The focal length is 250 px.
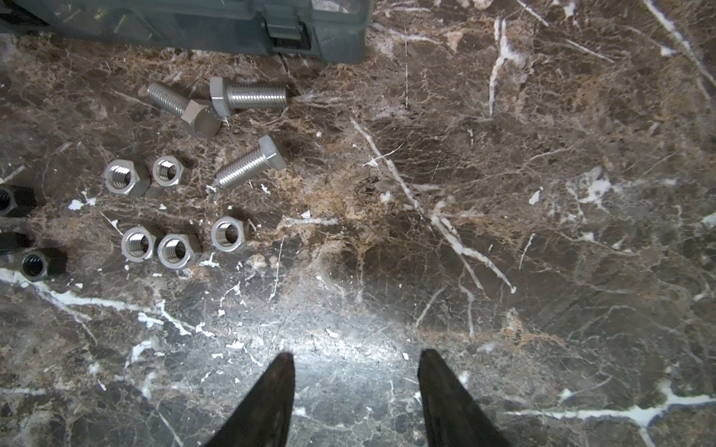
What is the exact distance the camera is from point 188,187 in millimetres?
193

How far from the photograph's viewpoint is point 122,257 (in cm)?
19.2

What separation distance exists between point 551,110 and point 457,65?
7.9 centimetres

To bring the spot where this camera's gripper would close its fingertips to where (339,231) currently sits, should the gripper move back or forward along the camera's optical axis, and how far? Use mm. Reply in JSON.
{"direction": "forward", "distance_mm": 97}

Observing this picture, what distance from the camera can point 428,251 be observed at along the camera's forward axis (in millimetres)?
192

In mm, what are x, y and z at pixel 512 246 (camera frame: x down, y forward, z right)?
(18, 191, 119)

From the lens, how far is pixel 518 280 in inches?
7.51

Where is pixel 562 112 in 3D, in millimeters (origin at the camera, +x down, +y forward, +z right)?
(-78, 193, 158)

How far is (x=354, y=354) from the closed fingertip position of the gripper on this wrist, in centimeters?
10.5

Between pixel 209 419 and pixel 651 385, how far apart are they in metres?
0.334

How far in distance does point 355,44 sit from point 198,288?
199mm

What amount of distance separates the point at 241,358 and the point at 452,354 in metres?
0.160

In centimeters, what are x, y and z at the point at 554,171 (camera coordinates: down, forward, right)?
(-3.6, 19.2, 15.1)

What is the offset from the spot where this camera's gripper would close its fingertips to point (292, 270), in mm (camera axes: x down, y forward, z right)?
(-16, 97, -49)

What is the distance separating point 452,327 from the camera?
0.191m

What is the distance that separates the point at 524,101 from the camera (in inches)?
7.61

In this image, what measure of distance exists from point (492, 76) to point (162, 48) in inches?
10.09

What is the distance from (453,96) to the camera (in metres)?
0.194

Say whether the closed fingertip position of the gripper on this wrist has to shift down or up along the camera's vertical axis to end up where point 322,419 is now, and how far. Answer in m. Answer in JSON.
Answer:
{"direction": "down", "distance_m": 0.088}

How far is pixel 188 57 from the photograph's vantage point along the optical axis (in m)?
0.195

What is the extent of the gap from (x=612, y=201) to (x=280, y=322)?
0.267 meters

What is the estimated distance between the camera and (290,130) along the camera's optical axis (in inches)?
7.62
